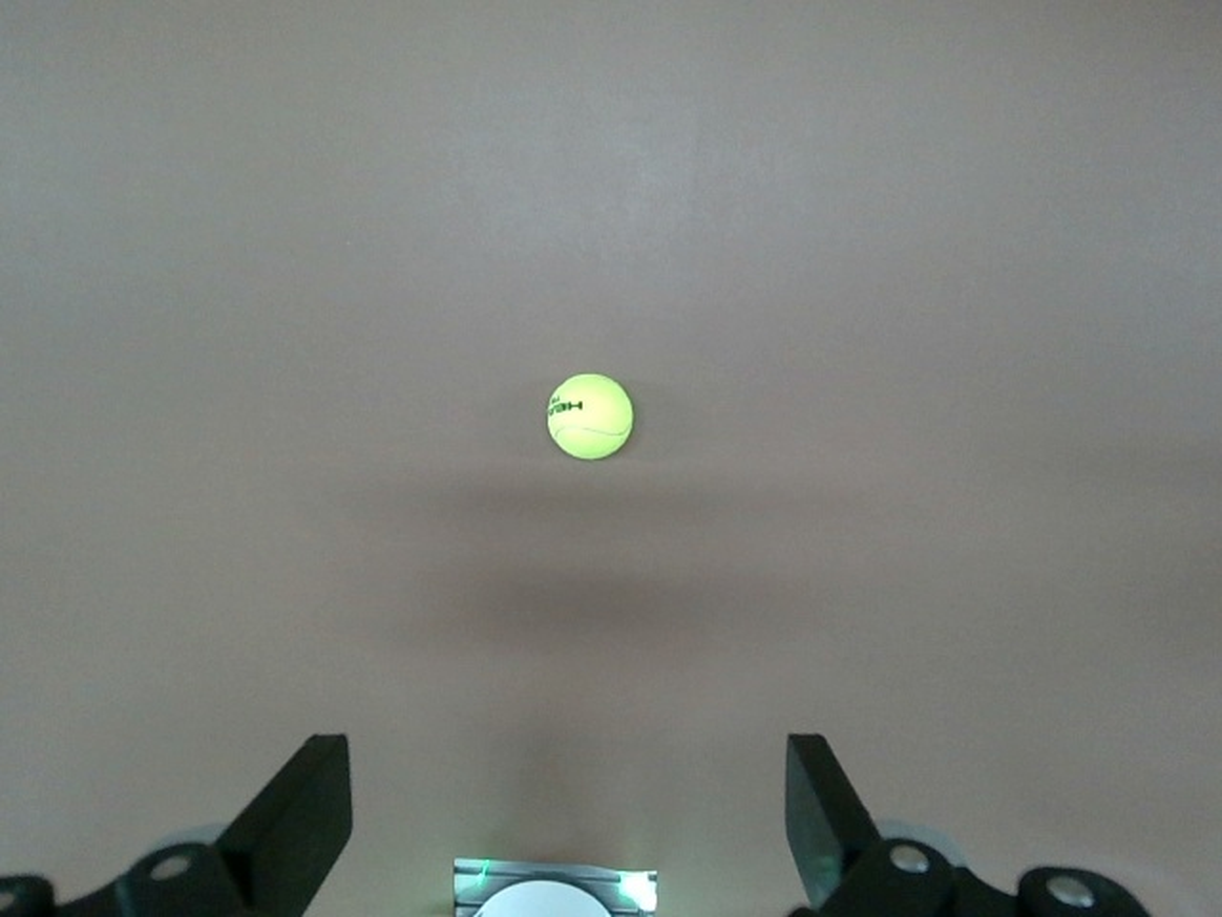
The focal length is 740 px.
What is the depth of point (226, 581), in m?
0.641
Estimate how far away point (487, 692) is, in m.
0.658
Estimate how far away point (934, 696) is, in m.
0.649
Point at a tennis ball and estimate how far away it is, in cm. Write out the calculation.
Position in the image: (587, 409)
Endpoints: (548, 417), (632, 417)
Apparent size = 632 − 548 = 84 px
True size ≈ 6.3 cm
Depth = focal length × true size / apparent size = 740 × 6.3 / 84 = 55.5 cm
